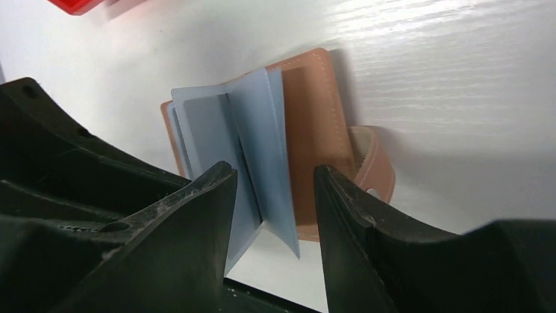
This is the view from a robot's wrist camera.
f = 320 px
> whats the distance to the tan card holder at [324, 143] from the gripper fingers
3.7 centimetres
